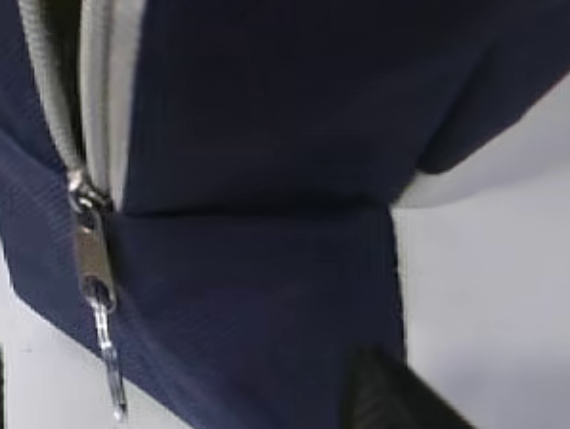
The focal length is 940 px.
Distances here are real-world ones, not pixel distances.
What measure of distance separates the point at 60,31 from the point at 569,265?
114 mm

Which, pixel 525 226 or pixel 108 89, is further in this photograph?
pixel 525 226

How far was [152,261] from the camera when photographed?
0.571ft

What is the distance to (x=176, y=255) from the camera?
0.171 m

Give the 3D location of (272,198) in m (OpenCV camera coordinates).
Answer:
(-0.002, -0.003, 0.159)

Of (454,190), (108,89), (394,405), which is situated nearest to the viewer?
(394,405)

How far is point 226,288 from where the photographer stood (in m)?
0.173

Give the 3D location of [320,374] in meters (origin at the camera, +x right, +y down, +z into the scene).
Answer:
(0.007, 0.030, 0.179)

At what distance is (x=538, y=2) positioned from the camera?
0.120 meters

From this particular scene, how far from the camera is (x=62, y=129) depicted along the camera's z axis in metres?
0.159

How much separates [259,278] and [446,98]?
0.053 metres

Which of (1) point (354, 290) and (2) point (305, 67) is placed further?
(1) point (354, 290)

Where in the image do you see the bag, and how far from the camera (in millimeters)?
(326, 75), 125 millimeters

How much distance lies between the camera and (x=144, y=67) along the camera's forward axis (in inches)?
4.92

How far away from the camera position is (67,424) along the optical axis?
0.813ft

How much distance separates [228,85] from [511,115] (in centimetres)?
5.0

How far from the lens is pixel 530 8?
0.121 m

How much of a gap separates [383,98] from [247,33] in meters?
0.023
